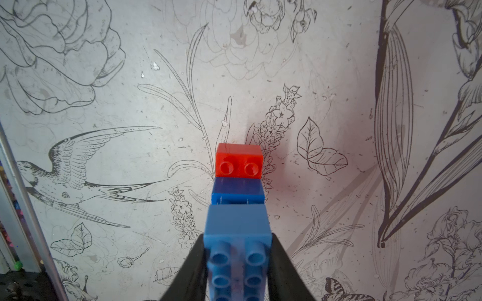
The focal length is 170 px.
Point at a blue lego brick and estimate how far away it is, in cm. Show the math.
Position in the image: (233, 190)
Endpoints: (212, 190), (262, 189)
Size in pixels = √((262 - 212)² + (190 - 189)²) = 50 px
True size ≈ 3.2 cm
Depth = focal length × true size / size in pixels = 170 × 3.2 / 50 = 10.9 cm
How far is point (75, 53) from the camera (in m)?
0.143
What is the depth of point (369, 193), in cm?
18.9
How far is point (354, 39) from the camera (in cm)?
13.8
